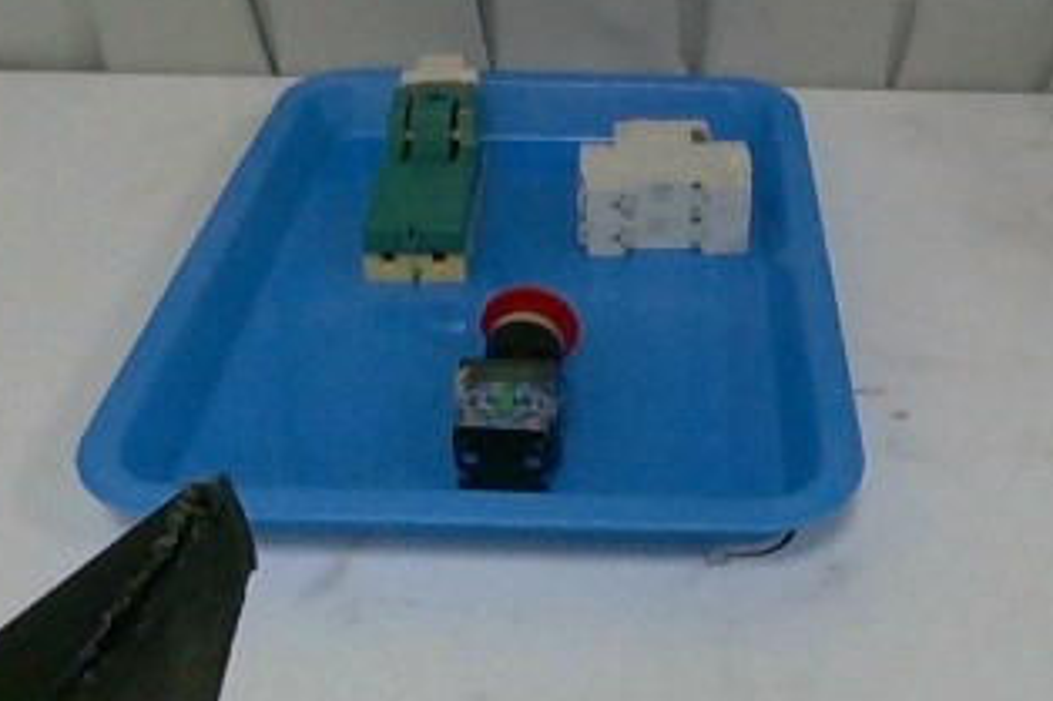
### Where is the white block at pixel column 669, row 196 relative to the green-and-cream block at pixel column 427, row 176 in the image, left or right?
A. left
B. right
B

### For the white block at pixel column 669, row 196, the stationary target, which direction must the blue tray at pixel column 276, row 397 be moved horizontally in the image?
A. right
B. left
A

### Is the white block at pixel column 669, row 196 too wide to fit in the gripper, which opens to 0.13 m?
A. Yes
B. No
B

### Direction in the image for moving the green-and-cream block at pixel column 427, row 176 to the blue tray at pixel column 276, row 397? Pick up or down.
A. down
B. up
A

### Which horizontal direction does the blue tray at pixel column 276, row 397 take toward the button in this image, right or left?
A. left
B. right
B

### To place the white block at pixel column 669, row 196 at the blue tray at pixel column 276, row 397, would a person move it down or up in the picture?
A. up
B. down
B

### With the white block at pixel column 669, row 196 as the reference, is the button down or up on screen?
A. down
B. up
A

